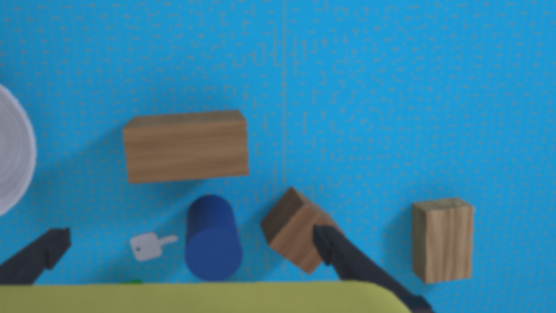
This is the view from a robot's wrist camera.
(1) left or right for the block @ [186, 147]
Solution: left
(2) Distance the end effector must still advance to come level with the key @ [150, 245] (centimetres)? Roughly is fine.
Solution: 21cm
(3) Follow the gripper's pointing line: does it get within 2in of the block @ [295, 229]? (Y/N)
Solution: N
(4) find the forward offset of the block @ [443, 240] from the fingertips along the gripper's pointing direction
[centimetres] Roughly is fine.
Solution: 20cm
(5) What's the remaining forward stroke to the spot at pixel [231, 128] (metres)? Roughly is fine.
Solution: 0.15m
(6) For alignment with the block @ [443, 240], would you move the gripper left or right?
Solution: right
